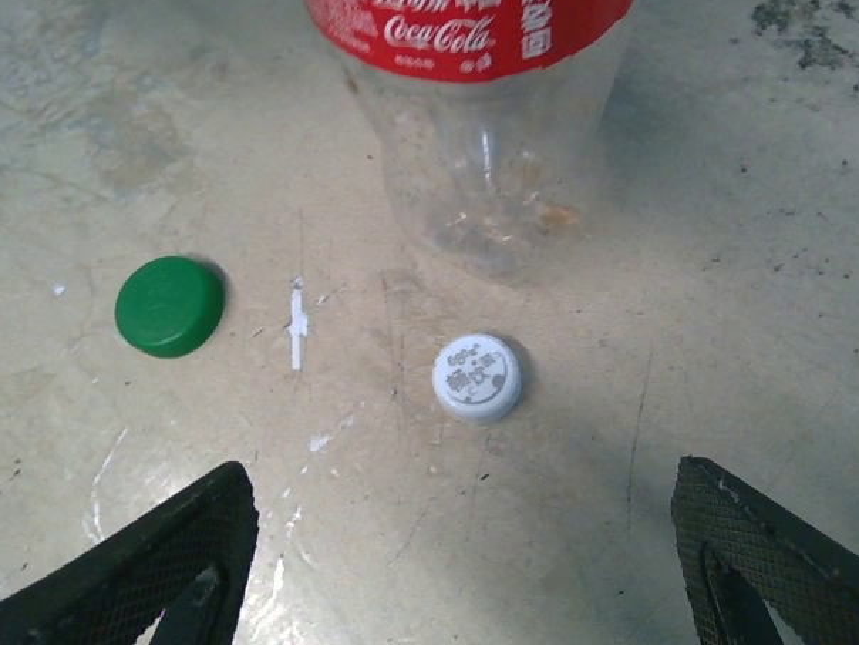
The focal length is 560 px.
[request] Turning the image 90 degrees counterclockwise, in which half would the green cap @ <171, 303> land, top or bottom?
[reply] bottom
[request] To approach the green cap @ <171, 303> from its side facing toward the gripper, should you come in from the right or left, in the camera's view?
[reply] right
